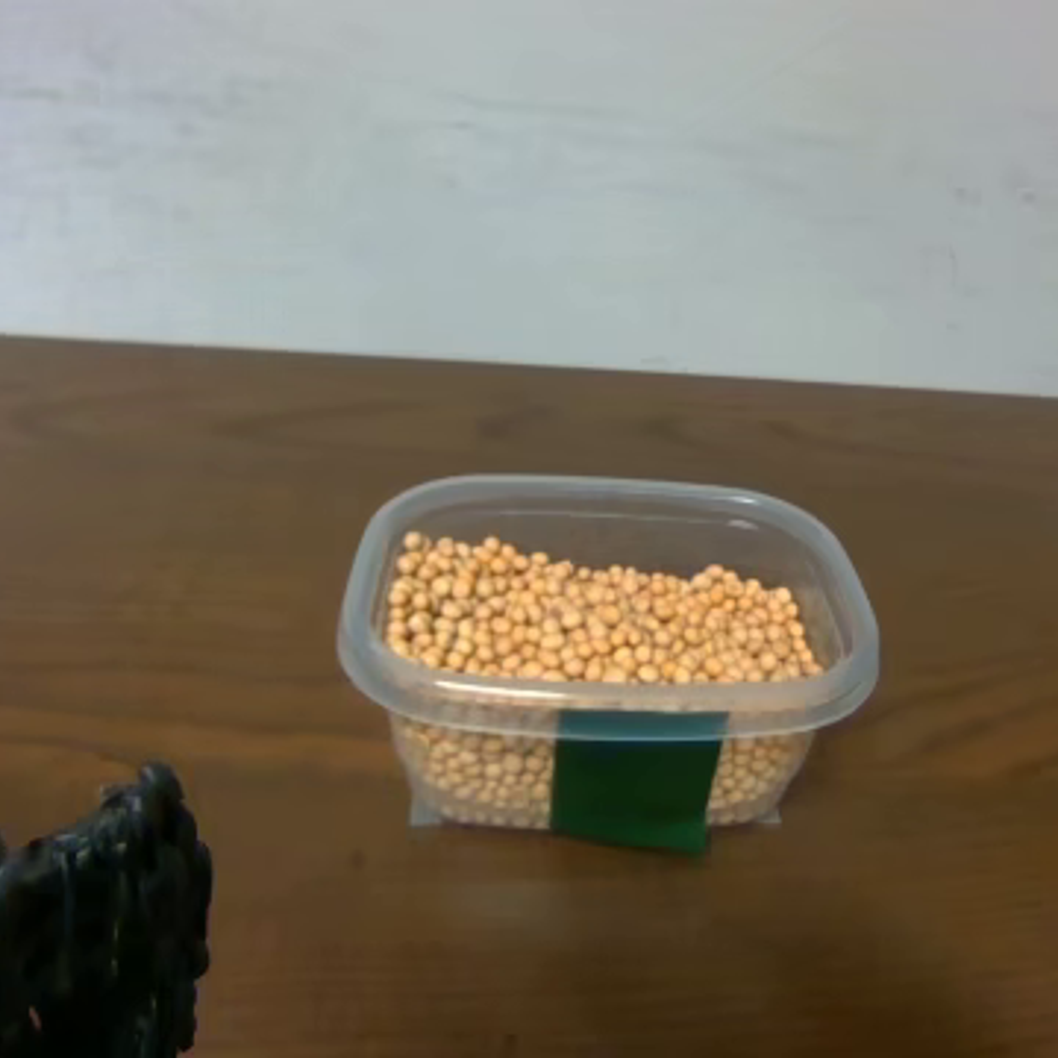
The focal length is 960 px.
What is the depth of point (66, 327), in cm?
56.8
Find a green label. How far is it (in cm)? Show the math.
Position in the image: (627, 783)
Opposite edges: (557, 771), (712, 784)
Span in pixels = sqrt((712 - 557)**2 + (784 - 771)**2) = 156 px
Physical span ~ 4.6 cm
Distance = focal length * physical span / span in pixels = 960 * 4.6 / 156 = 28.3 cm
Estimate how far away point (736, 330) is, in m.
0.618
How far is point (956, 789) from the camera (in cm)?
33.7
